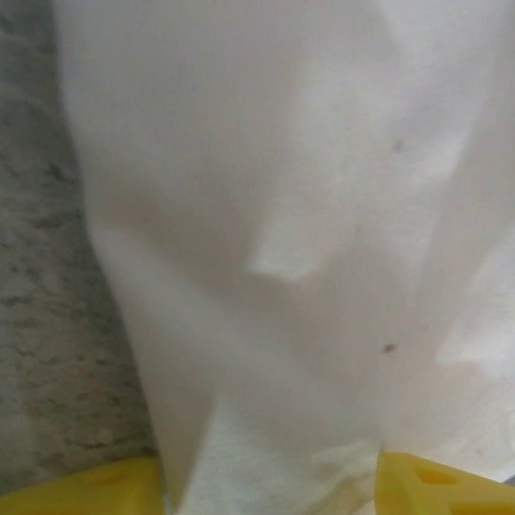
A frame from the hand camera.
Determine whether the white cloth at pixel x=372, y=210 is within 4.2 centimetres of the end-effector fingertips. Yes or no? No.
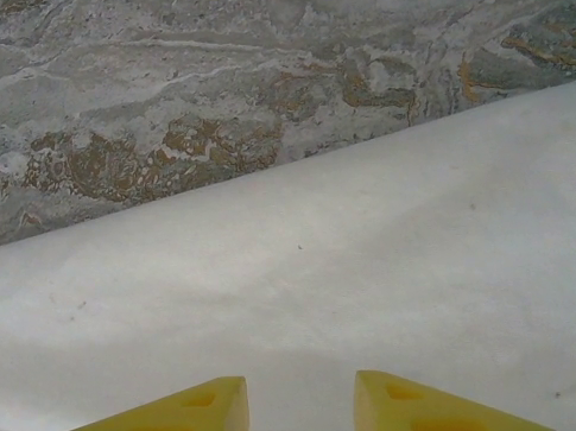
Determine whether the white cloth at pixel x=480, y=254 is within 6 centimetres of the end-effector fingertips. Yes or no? No.
